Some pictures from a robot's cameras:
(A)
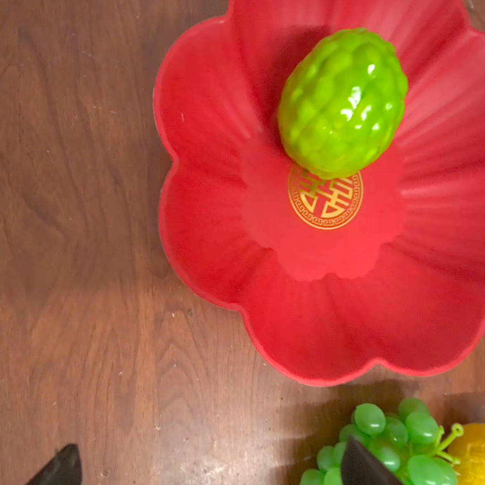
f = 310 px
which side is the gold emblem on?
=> Right
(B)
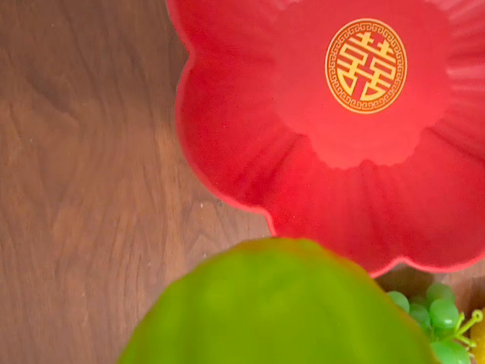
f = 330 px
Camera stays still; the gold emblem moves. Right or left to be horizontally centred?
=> Left
